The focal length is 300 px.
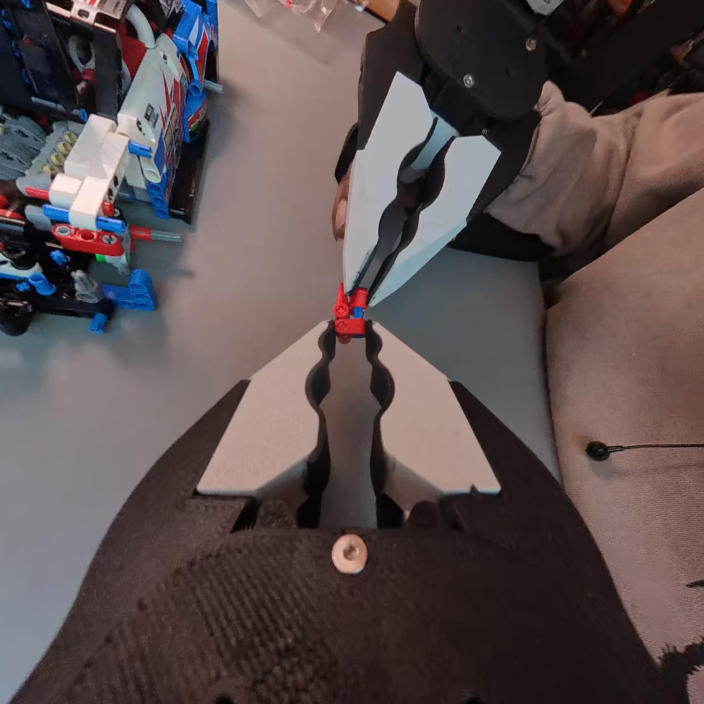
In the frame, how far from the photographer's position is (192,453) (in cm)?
7.1

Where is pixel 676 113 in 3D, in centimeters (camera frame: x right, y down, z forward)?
(29.6, -21.8, 26.9)

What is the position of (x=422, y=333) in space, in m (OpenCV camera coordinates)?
(0.051, -0.013, 0.215)

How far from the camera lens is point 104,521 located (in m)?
0.113

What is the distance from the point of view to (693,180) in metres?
0.240

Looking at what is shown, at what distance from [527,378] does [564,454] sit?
0.195ft

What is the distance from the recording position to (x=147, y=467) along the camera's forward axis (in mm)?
125

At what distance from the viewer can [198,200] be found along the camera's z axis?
0.630ft

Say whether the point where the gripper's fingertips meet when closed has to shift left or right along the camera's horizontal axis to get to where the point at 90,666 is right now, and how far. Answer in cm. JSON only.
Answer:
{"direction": "left", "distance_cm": 3.4}

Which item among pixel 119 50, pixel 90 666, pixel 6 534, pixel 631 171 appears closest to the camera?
pixel 90 666

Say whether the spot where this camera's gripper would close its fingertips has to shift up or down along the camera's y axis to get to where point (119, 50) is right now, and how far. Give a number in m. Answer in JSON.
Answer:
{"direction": "up", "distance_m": 0.123}

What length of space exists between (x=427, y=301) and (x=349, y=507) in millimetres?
156

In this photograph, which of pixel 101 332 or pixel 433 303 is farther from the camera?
pixel 433 303

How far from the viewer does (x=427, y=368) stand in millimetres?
101

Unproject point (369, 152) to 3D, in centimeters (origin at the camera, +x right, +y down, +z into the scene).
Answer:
(0.8, -9.1, 13.5)

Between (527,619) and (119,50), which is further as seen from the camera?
(119,50)

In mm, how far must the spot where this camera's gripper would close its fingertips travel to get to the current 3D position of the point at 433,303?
105

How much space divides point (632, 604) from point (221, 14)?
1.854 feet

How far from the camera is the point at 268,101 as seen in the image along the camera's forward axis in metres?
0.262

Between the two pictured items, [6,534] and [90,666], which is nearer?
[90,666]

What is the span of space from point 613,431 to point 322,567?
0.226 metres

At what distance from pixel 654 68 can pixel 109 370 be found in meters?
3.792

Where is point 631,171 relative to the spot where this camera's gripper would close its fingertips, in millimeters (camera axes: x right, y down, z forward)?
(260, -153, 122)

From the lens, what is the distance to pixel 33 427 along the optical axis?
11.7cm

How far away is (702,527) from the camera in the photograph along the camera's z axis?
150 millimetres

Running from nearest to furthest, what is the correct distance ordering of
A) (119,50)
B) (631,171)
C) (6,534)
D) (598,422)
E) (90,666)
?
(90,666) → (6,534) → (119,50) → (598,422) → (631,171)

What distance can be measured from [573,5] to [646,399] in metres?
4.335
